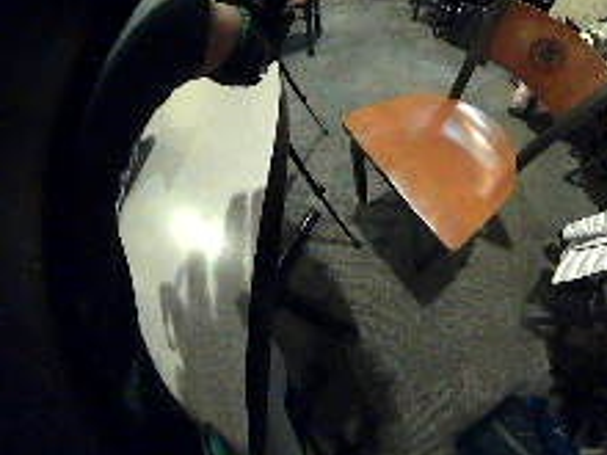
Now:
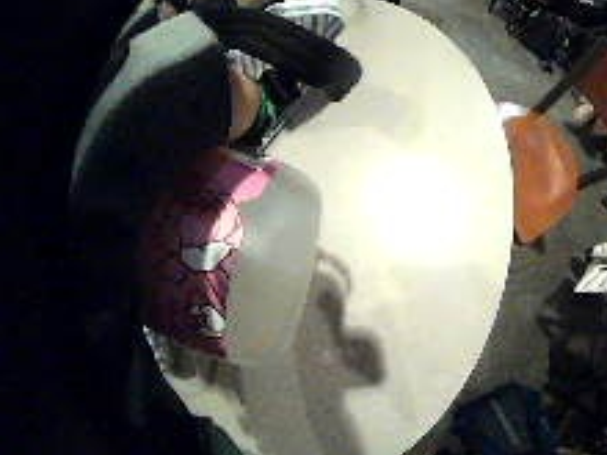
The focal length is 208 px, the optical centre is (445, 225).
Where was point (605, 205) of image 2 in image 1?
[570, 181]
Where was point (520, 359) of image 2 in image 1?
[513, 370]
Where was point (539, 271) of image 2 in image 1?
[510, 270]
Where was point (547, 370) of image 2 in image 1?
[549, 372]
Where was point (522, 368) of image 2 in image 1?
[519, 377]
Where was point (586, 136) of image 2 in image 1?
[533, 118]
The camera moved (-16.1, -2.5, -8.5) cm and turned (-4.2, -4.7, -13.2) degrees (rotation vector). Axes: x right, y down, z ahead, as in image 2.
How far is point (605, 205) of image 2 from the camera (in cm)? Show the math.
Match in image 1: (570, 181)
Lens distortion: too large to triangulate
Depth ≈ 130.1 cm
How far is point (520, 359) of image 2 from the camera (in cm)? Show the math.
Match in image 1: (513, 370)
Lens distortion: too large to triangulate
Depth ≈ 93.9 cm
